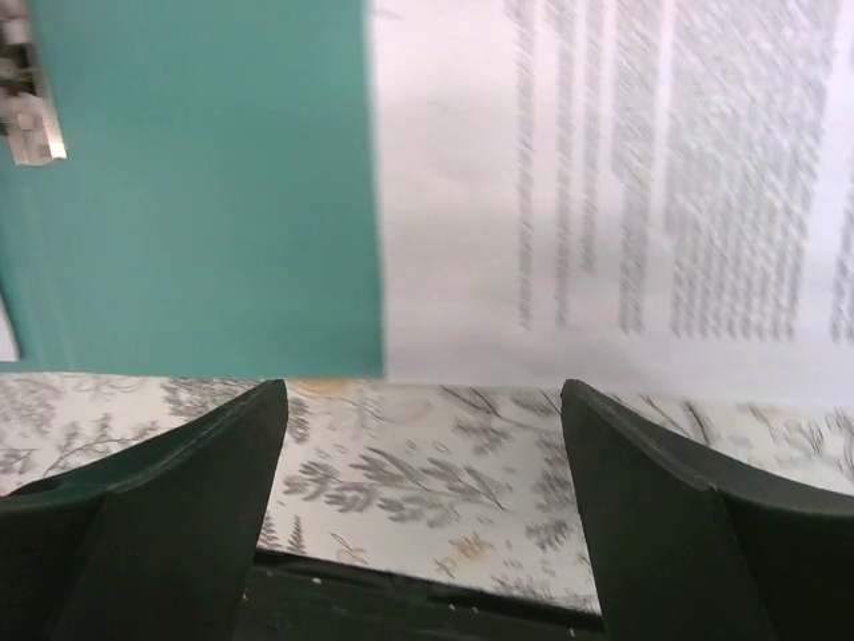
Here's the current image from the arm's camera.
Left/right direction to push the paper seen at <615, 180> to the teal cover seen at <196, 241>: left.
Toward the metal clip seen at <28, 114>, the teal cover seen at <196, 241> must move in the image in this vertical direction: up.
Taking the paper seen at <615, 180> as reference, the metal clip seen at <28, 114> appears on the left side in the photo.
